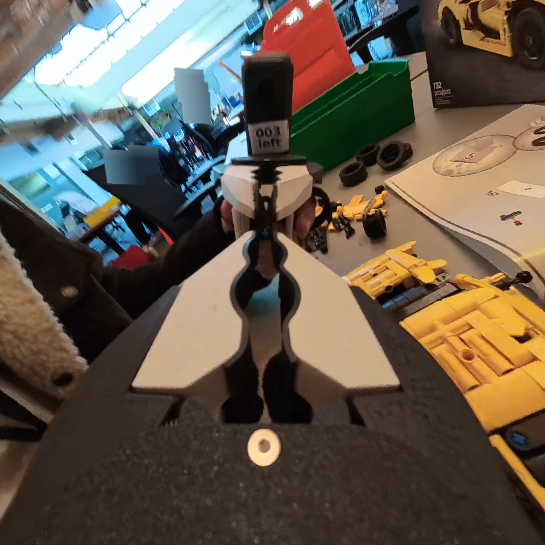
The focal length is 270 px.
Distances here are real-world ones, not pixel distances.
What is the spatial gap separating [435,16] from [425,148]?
0.189 meters

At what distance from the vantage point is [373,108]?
18.67 inches

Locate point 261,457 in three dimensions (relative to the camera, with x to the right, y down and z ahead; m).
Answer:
(-0.002, 0.035, 0.053)

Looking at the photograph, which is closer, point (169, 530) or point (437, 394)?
point (169, 530)

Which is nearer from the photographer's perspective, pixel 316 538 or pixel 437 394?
pixel 316 538

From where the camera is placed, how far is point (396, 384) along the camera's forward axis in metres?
0.066

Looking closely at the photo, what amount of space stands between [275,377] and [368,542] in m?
0.224

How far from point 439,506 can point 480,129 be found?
47.0 cm

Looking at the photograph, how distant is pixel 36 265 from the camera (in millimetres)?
292

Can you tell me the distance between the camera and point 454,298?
154 millimetres

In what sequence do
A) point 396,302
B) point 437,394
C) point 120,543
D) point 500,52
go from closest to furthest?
1. point 120,543
2. point 437,394
3. point 396,302
4. point 500,52

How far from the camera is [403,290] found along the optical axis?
22.1 cm

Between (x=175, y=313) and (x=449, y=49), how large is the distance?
21.80 inches

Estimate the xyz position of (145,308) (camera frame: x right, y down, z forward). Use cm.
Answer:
(-17.4, 4.9, 36.5)

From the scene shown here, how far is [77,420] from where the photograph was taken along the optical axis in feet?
0.190

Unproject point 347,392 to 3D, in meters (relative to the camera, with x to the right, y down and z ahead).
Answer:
(0.017, 0.028, 0.064)

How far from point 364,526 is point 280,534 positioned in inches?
0.50

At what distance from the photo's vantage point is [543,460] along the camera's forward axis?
0.100m

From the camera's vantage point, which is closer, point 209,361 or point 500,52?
point 209,361

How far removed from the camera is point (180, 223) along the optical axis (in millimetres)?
1181

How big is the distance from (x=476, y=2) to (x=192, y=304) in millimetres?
516

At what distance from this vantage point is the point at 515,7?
0.302m

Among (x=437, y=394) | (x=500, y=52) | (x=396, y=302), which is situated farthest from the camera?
(x=500, y=52)
